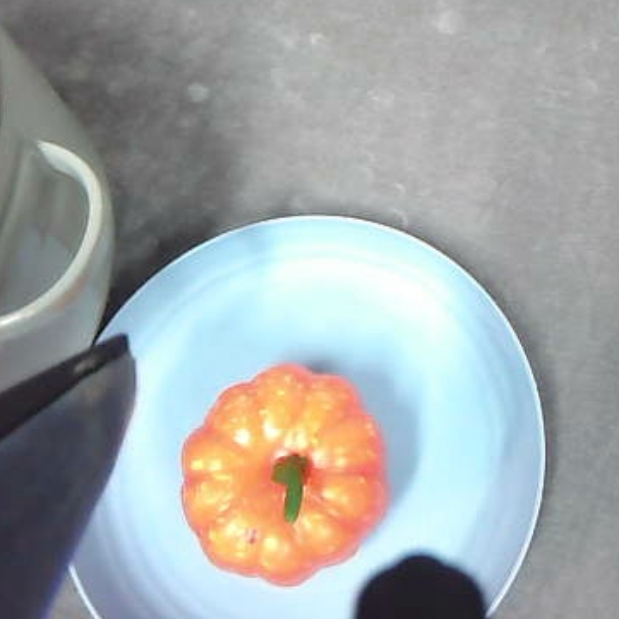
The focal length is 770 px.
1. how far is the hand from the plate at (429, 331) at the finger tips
About 22.8 cm from the plate at (429, 331).
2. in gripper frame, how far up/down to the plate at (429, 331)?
Go 11.2 cm down.
